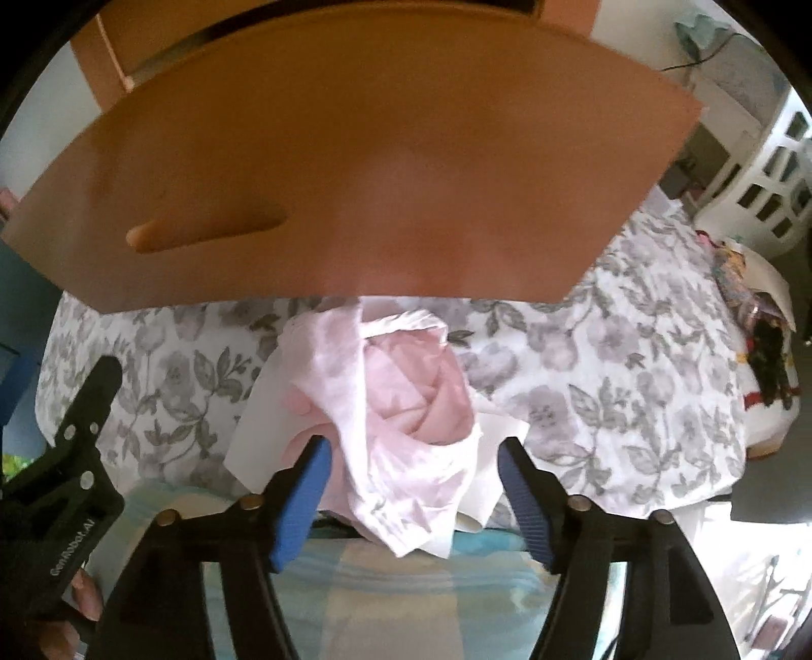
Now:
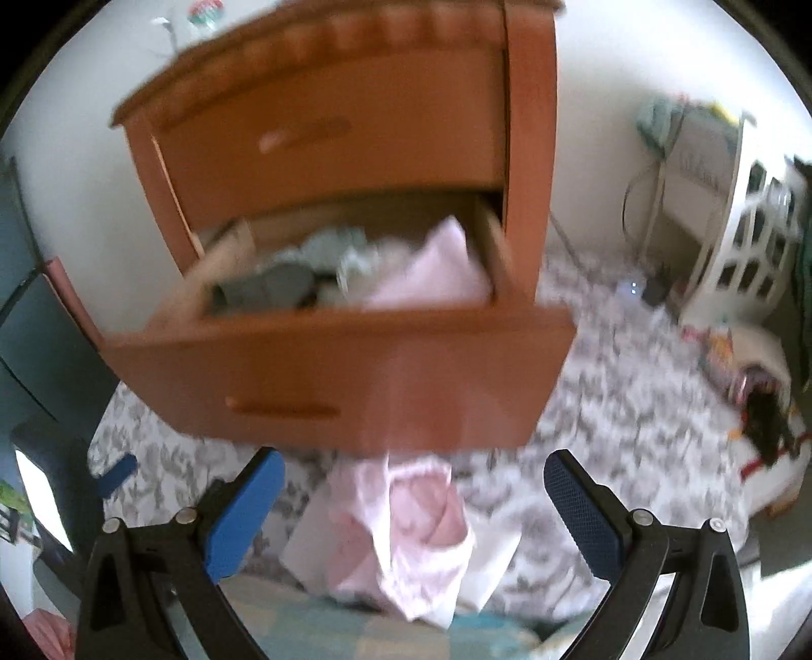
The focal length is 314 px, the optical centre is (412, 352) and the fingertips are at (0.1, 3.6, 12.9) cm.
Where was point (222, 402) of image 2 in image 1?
[123, 244]
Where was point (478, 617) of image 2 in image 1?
[480, 534]
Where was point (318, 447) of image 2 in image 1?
[265, 298]
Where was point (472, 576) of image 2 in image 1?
[472, 479]
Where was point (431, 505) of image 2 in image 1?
[420, 377]
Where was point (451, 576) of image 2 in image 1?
[454, 486]
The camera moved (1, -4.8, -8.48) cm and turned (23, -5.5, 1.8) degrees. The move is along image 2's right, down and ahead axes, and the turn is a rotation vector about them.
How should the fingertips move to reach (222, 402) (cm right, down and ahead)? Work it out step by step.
In image 1: (123, 244)
Lens distortion: too large to triangulate
Depth ≈ 22.0 cm
Right of the camera ≈ -15.6 cm
Down from the camera ≈ 4.1 cm
Offset = (right, down, depth) - fingertips = (-15.6, 4.1, 22.0) - (0.1, 3.6, 12.9) = (-15.7, 0.5, 9.1) cm
Is that point where the fingertips would close? no
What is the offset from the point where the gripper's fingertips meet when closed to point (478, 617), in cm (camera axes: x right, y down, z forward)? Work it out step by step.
In image 1: (480, 534)
Lens distortion: too large to triangulate
Depth ≈ 21.1 cm
Right of the camera ≈ 6.2 cm
Down from the camera ≈ 25.0 cm
Offset = (right, down, depth) - fingertips = (6.2, 25.0, 21.1) - (0.1, 3.6, 12.9) = (6.1, 21.4, 8.2) cm
Is that point where the fingertips would close? no
